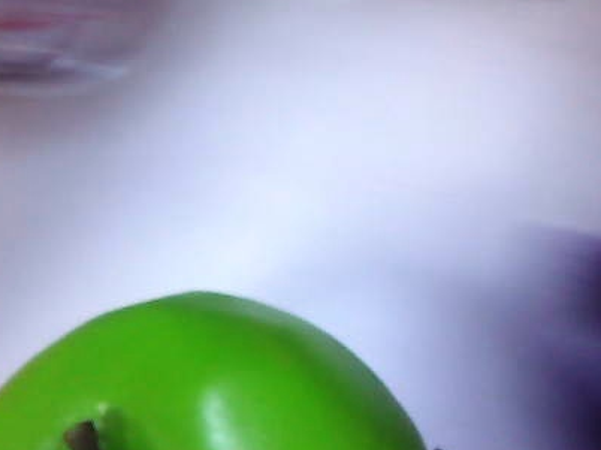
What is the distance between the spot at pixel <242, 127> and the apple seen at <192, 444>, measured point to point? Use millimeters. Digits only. 117
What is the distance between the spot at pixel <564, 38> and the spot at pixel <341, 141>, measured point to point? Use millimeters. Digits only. 68
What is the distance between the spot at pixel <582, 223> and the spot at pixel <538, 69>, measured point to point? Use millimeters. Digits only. 46
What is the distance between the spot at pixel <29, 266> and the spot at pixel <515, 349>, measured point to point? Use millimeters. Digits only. 129
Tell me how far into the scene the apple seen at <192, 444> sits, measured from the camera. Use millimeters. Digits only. 96
